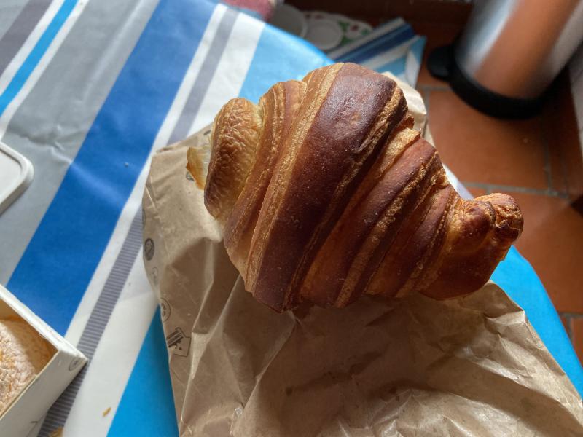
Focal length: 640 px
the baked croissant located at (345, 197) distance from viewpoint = 11.2 inches
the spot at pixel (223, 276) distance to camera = 13.6 inches
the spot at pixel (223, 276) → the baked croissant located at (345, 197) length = 3.7 inches
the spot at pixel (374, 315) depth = 13.2 inches
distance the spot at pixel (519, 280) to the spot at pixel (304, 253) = 6.7 inches
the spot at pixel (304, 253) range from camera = 11.3 inches
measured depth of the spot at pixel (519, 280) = 15.4 inches
